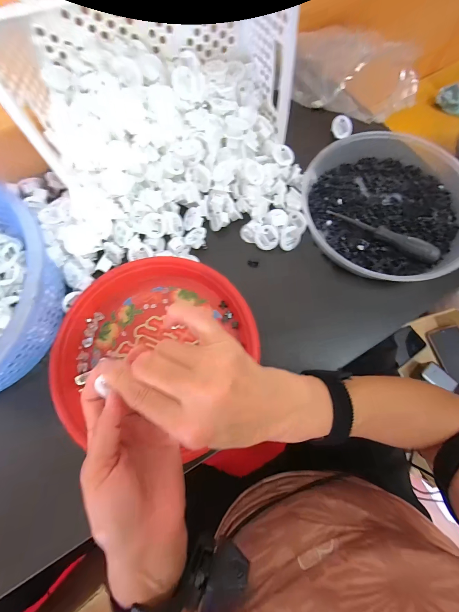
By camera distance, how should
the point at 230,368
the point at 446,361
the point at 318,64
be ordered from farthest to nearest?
the point at 446,361 > the point at 318,64 > the point at 230,368

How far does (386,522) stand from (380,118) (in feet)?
1.776

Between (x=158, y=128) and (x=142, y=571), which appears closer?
(x=142, y=571)

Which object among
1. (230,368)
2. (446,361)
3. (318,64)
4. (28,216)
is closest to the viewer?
(230,368)

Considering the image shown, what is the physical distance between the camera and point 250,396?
0.170 metres

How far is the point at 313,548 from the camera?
0.261 metres

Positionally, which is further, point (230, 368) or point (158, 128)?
point (158, 128)

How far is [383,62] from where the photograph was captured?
398 mm

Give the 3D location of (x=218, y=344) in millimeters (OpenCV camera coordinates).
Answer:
(-7, 25, 169)

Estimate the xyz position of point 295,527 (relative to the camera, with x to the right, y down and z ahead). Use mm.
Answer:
(74, 246, 285)

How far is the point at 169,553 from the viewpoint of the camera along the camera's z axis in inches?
7.26

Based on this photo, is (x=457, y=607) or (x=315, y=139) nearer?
(x=457, y=607)

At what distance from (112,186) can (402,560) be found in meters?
0.487

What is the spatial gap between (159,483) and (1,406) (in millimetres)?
369

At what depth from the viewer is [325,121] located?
1.480ft

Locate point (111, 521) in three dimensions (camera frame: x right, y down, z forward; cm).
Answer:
(-7.9, 14.4, 17.3)

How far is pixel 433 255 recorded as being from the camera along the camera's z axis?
325mm

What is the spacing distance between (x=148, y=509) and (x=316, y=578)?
0.165 meters

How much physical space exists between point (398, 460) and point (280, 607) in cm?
30.0

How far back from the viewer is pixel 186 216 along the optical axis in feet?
1.247

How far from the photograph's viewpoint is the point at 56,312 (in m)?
0.315

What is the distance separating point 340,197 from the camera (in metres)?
0.381

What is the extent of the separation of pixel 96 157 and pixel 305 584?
50.6cm
